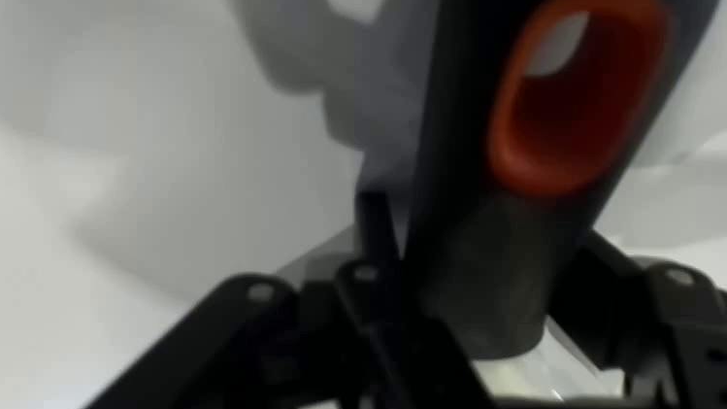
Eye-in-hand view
Query: Distance from camera: which is greater, pixel (388, 363) or pixel (322, 168)?
Result: pixel (322, 168)
Query: hey which is further back, pixel (115, 311) or pixel (219, 128)
Result: pixel (115, 311)
Query: How far does pixel (233, 300) lie from the point of view of this shot?
Result: 0.116 m
Query: How far is pixel (489, 203) from where the picture was taken?
Result: 0.114 m
Query: What's the distance from my viewpoint to pixel (310, 62)?
Result: 0.128 m
